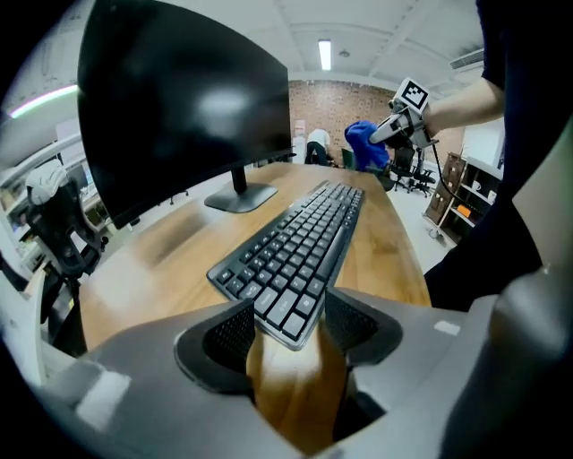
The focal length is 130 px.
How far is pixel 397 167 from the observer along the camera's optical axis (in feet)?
8.727

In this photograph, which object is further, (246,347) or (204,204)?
(204,204)

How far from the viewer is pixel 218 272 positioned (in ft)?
0.513

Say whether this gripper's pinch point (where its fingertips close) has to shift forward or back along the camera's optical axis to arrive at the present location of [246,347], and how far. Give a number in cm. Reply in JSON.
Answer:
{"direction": "back", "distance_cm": 3.6}

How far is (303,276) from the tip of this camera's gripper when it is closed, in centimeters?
5.0

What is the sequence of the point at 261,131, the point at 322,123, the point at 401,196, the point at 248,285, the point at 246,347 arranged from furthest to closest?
the point at 322,123 → the point at 401,196 → the point at 261,131 → the point at 248,285 → the point at 246,347

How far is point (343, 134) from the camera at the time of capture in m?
3.155

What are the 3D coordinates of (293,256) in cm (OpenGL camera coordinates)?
(0.7, -4.1, -18.1)

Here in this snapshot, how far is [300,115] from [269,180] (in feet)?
12.839

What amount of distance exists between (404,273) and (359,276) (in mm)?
82

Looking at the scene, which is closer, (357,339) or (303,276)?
(357,339)

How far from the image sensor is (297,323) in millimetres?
117

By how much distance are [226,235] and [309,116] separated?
13.852 ft

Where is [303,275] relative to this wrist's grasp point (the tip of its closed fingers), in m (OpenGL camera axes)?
(0.012, -0.007, -0.049)

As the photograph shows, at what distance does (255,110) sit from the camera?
284 millimetres

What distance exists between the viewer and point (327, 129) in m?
3.185

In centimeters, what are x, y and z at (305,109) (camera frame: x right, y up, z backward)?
(49.0, 319.3, -299.9)

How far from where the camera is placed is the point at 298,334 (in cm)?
10.9

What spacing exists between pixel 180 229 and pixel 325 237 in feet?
1.011

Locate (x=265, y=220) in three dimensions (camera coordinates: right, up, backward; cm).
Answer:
(-4.8, 1.4, -28.8)

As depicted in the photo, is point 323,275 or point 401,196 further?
point 401,196

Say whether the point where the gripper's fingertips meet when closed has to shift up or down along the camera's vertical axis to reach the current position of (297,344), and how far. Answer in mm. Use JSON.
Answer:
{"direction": "down", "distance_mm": 60}

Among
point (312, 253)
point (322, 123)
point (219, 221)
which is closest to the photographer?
point (312, 253)

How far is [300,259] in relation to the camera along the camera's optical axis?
0.178 m

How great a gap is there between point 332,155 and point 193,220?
4107 mm

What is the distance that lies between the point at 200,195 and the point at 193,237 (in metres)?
0.234

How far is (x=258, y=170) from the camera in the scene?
2.081 feet
